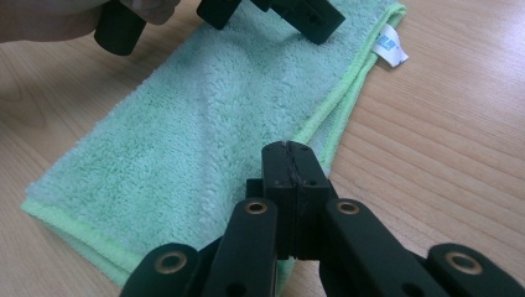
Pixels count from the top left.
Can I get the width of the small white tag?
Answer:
0.023 m
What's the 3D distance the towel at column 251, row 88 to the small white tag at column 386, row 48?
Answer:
0.091 m
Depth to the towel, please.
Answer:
0.158 m
